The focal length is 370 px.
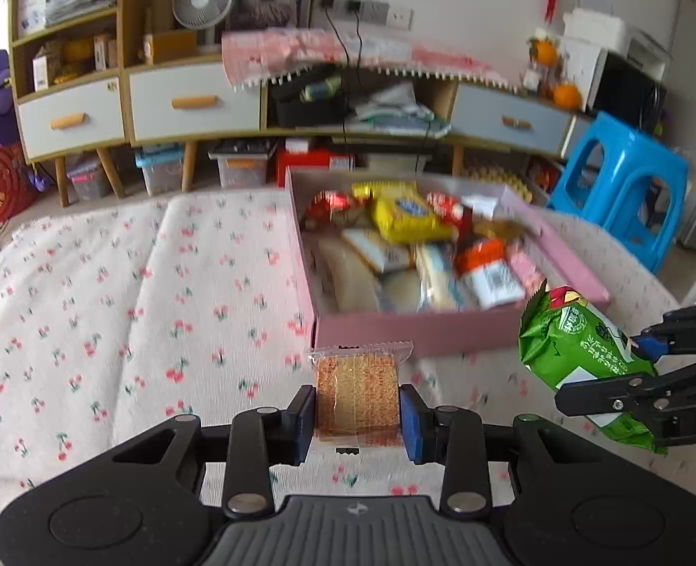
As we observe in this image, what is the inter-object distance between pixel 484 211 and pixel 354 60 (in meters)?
0.74

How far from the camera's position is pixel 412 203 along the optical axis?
0.32 meters

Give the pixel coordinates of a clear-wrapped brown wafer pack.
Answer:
(358, 398)

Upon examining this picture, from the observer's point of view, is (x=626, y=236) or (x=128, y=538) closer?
(x=128, y=538)

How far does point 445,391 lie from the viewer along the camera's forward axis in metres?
0.23

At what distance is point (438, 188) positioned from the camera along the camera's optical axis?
385mm

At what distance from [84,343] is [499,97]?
1.19 meters

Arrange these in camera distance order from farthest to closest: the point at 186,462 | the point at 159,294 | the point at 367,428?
the point at 159,294 > the point at 367,428 > the point at 186,462

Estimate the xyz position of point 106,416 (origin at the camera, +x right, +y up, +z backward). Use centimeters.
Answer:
(-14.7, -7.8, -18.0)

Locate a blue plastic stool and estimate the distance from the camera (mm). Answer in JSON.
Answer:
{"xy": [619, 182], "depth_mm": 779}

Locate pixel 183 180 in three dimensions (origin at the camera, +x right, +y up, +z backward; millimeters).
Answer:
(-499, 316, -1027)

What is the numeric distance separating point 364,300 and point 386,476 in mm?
116

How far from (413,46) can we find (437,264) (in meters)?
0.95

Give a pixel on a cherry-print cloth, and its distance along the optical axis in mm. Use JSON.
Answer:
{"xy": [110, 317], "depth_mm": 237}

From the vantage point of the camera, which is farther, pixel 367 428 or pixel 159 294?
pixel 159 294

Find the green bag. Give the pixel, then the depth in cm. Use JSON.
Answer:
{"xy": [584, 358], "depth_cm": 15.5}

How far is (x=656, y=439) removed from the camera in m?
0.10

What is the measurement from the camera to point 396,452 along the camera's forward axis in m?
0.19

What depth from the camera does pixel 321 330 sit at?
0.20 m

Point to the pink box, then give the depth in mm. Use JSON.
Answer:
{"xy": [439, 329], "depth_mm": 226}

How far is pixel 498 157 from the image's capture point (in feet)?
4.65

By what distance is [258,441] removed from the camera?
8.1cm
